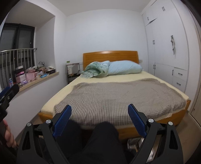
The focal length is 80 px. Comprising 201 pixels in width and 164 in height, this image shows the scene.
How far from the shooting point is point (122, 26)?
1971 mm

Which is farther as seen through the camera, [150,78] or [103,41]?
[103,41]

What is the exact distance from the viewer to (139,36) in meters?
2.011

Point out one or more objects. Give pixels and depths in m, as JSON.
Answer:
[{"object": "bed", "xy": [125, 95], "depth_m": 0.752}]

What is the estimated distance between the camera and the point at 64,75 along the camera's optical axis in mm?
2168

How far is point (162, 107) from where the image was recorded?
1.550 feet

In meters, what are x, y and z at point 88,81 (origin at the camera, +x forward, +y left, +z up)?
(1.407, 0.223, 0.050)

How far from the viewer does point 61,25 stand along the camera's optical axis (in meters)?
1.731

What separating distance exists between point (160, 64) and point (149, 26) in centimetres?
138.0

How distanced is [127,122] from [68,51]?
2627 mm

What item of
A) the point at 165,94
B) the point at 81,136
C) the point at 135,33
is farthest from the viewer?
the point at 135,33

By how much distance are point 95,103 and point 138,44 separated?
2.445m

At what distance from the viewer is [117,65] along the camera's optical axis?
172.7 cm

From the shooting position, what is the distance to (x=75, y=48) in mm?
2273

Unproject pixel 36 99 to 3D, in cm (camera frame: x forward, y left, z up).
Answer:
(111.3, 126.5, -30.8)

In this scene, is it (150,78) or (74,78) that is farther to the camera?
(74,78)

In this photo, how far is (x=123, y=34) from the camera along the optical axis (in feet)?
6.769

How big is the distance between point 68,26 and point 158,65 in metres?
3.239
